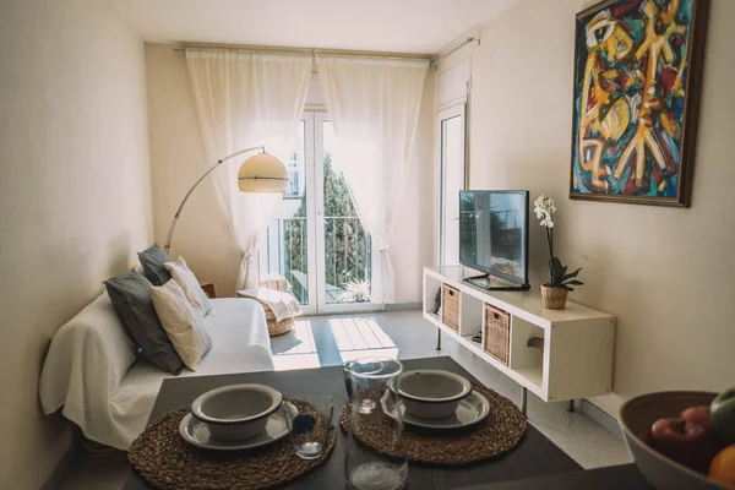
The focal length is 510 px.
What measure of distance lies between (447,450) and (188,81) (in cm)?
461

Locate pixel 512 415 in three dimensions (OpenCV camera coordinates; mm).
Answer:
(330, 388, 1168)

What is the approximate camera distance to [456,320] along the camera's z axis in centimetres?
379

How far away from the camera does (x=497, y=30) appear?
393 cm

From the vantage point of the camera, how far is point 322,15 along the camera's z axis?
3945 millimetres

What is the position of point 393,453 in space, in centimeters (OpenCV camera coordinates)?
(5, 37, 92)

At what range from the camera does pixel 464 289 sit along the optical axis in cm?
358

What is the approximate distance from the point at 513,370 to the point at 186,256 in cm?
331

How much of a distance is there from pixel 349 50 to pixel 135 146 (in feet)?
7.14

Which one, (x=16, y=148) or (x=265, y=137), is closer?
(x=16, y=148)

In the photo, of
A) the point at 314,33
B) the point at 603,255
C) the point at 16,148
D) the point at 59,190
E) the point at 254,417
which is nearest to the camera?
the point at 254,417

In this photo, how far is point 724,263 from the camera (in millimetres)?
2125

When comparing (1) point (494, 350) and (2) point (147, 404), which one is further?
(1) point (494, 350)

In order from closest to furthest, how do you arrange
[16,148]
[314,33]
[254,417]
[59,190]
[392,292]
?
[254,417] < [16,148] < [59,190] < [314,33] < [392,292]

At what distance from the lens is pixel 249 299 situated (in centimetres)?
419

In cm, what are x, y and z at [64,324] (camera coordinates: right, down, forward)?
(-143, 37, 243)

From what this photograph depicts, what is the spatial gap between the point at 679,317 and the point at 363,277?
3.46 meters

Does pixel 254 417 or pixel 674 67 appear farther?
pixel 674 67

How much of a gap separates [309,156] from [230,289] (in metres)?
1.53

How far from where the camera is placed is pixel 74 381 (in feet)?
7.11

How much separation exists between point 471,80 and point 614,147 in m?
1.96

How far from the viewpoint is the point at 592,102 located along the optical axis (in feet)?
9.41

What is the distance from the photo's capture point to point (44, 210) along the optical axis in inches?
88.3
